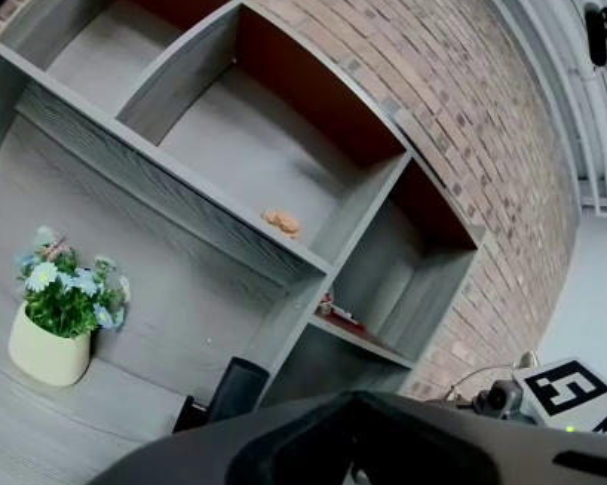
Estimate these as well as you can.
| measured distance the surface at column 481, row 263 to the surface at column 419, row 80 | 561 mm |
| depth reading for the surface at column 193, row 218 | 334 mm |
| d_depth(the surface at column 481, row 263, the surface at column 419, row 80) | 105 mm |
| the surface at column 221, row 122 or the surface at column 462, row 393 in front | the surface at column 221, row 122 |
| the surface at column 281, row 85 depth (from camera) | 346 mm |
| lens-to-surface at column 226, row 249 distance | 353 mm |
